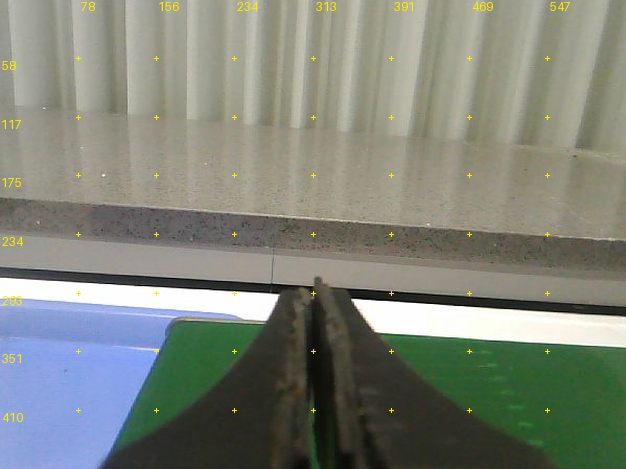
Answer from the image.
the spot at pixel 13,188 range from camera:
0.591 meters.
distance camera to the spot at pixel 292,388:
0.079 meters.
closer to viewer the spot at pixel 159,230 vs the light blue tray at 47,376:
The light blue tray at 47,376.
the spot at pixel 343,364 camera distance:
0.086 meters.
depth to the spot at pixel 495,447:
0.062 meters.
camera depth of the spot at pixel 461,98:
1.170 meters.
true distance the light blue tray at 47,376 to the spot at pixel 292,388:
0.421 meters.
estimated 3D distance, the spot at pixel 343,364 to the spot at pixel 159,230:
0.521 meters.
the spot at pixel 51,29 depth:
1.126 meters.
